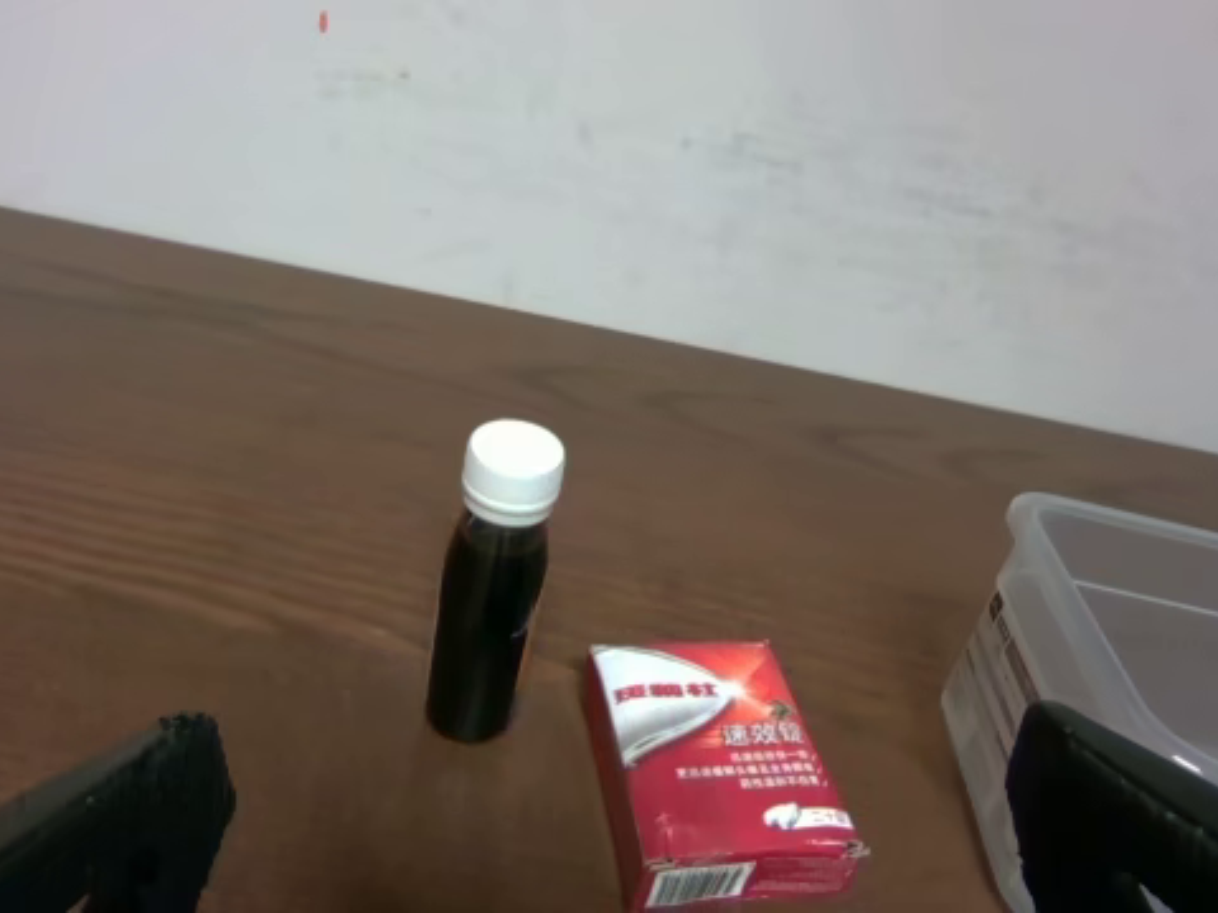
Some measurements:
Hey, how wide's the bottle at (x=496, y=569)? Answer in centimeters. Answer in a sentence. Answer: To grasp the bottle at (x=496, y=569), the gripper must open about 3.0 cm.
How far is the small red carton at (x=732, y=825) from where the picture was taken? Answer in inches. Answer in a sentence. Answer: The small red carton at (x=732, y=825) appears at a camera distance of 9.6 in.
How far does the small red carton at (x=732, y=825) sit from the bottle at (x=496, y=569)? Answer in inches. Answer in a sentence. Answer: A straight line from the bottle at (x=496, y=569) to the small red carton at (x=732, y=825) would be 4.1 in long.
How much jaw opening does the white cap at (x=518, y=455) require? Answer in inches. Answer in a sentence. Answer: The width across the white cap at (x=518, y=455) works out to 1.1 in.
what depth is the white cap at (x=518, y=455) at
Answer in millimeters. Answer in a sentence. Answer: The white cap at (x=518, y=455) sits 239 mm from the camera.
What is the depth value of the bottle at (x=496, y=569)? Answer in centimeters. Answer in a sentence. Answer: Measured from the camera, the bottle at (x=496, y=569) is 25.0 cm away.
